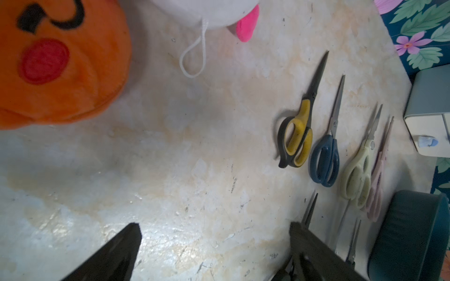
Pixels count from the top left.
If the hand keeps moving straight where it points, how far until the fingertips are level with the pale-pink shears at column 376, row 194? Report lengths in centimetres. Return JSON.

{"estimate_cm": 17.6}

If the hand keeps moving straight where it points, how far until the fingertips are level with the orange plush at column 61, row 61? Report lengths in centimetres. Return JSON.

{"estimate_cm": 1.4}

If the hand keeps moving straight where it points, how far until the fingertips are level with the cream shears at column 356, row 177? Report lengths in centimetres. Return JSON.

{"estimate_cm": 15.5}

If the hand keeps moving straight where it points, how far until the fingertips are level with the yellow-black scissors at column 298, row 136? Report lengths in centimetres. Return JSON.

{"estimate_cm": 11.8}

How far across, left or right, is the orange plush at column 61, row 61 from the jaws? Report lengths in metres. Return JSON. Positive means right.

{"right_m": -0.069}

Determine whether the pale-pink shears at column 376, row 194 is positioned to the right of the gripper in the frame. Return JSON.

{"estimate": true}

